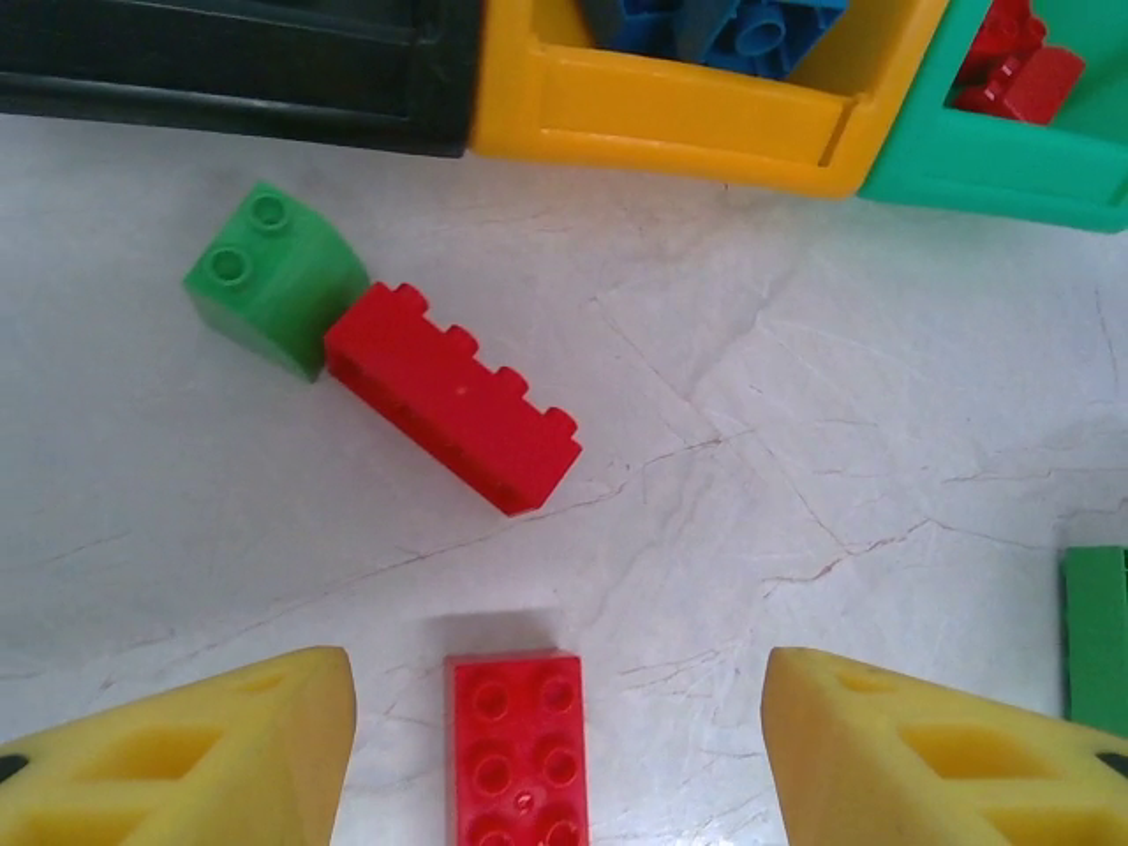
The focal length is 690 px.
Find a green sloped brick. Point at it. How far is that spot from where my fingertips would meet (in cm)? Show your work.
Where the fingertips would meet: pixel (559, 687), depth ~ 9.3 cm
Green sloped brick: pixel (279, 274), depth ~ 15.8 cm
Ahead = object depth - fingertip depth = 15.8 - 9.3 = 6.5 cm
Right of the fingertips ~ -6.4 cm
Down from the fingertips ~ -7.0 cm
Straight-line distance = sqrt(ahead**2 + right**2 + down**2) = sqrt(6.5**2 + (-6.4)**2 + (-7.0)**2) = 11.5 cm
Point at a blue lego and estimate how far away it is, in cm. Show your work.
Location: (746, 36)
Edge pixels: (675, 39), (818, 39)
Apparent size = 818 - 675 = 143 px
Actual size ~ 4.0 cm
Depth = focal length * actual size / apparent size = 690 * 4.0 / 143 = 19.3 cm
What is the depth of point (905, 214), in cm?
25.7
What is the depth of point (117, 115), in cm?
15.9
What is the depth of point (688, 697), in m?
0.20
